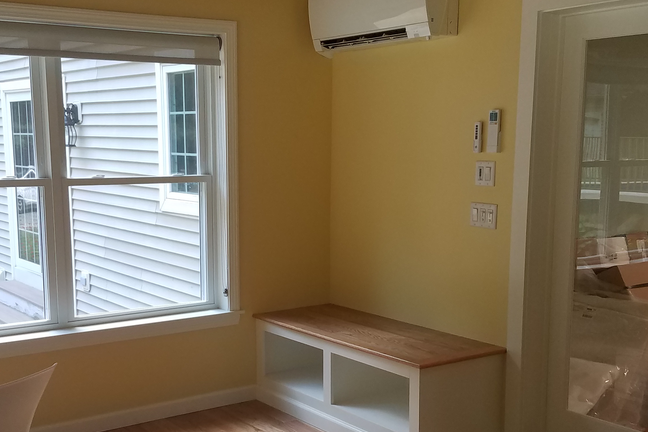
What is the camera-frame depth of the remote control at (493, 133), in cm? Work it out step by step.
Edges: (494, 109), (492, 153)
Physical span across the line of sight ≈ 20.2 cm
Apparent span = sqrt((494 - 492)^2 + (153 - 109)^2) = 44 px
Focal length ≈ 870 px
Distance from the camera = focal length * physical span / apparent span = 870 * 20.2 / 44 = 399.4 cm
